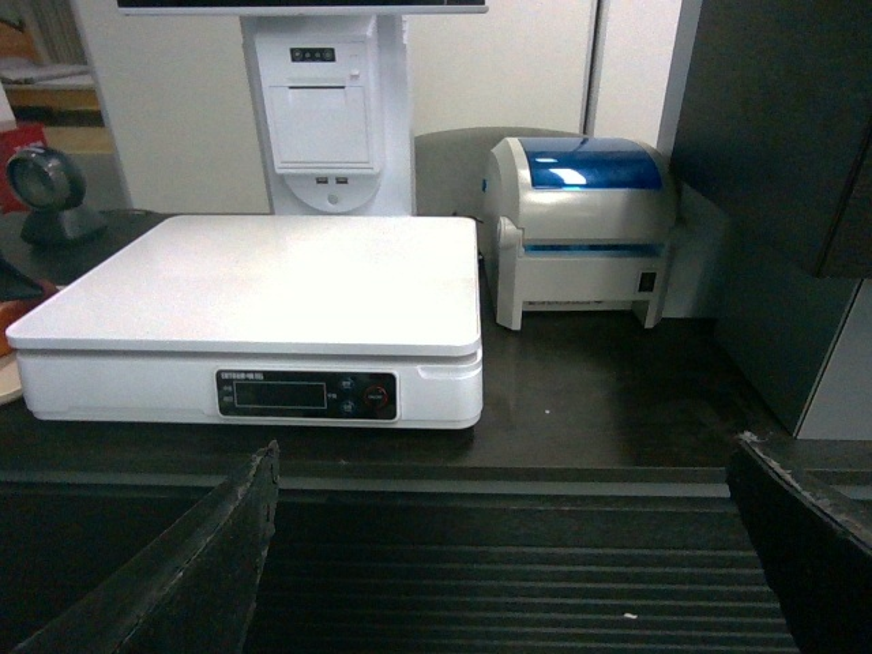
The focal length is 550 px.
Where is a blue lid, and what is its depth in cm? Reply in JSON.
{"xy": [597, 169], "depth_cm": 52.1}
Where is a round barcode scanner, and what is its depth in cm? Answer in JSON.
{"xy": [48, 191], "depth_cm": 76.4}
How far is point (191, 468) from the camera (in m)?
0.404
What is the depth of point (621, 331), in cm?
57.4
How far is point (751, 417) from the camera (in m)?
0.453
